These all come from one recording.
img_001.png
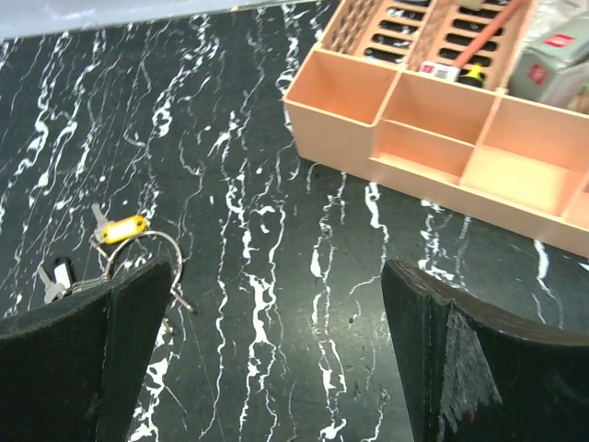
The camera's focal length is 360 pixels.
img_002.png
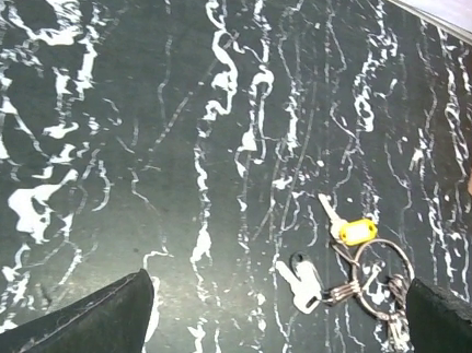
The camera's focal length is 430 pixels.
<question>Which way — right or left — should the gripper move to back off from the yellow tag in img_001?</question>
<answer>right</answer>
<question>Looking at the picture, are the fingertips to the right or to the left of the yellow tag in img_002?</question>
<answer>left</answer>
